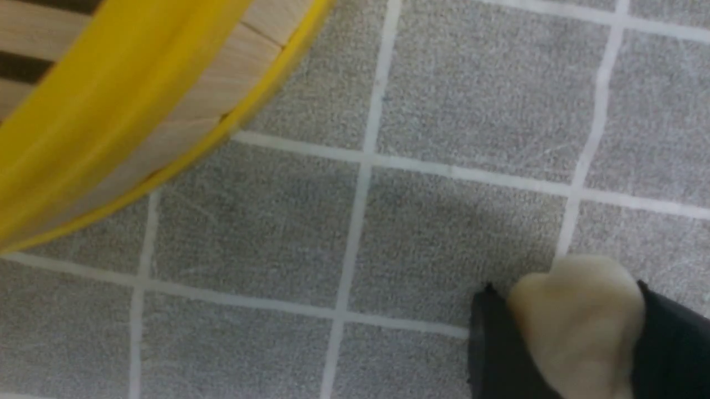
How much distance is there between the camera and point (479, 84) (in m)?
0.11

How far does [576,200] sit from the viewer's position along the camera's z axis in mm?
117

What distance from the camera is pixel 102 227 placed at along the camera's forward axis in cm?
12.4

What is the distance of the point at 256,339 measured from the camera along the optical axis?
12.7 cm

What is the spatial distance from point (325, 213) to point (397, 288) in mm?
25

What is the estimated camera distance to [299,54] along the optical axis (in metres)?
0.11

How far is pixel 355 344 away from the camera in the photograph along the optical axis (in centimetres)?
12.6

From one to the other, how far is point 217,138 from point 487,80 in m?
0.06

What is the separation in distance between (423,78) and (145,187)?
0.230ft

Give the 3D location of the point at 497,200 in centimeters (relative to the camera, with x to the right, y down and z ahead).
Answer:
(3.3, 0.0, 11.8)

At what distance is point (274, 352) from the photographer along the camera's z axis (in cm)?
12.7

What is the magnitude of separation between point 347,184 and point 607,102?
2.42 inches

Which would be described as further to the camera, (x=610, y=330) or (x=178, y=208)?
(x=178, y=208)

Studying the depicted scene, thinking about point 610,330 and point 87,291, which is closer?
point 610,330

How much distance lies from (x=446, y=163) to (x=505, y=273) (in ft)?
0.10

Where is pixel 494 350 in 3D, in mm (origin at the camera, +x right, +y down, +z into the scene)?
(24, 26, 88)

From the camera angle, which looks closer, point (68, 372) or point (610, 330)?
point (610, 330)

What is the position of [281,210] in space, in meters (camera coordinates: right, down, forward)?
(-0.018, 0.003, 0.121)

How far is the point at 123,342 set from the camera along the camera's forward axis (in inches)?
5.05

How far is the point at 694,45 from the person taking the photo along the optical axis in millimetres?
110

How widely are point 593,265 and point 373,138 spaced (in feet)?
0.19
